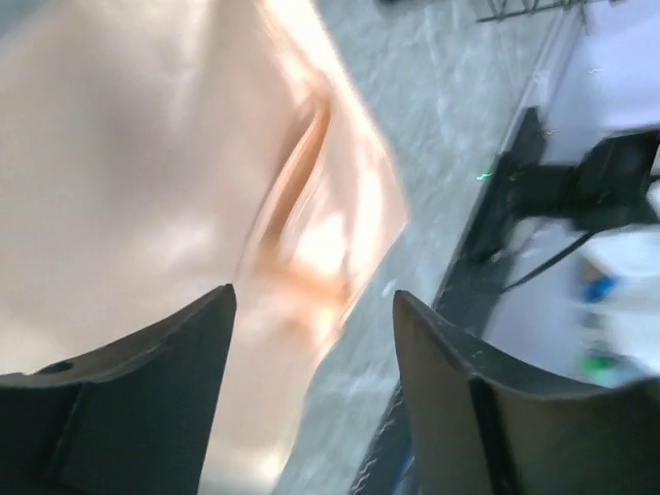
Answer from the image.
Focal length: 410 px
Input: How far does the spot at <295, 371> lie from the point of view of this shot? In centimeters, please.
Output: 29.7
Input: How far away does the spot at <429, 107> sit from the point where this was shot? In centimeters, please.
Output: 35.7
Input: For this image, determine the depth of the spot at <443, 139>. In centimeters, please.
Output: 37.5
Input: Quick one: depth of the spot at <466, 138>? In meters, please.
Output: 0.398
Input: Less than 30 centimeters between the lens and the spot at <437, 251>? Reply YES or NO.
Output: NO.
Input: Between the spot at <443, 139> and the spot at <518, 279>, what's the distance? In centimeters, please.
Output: 22.4
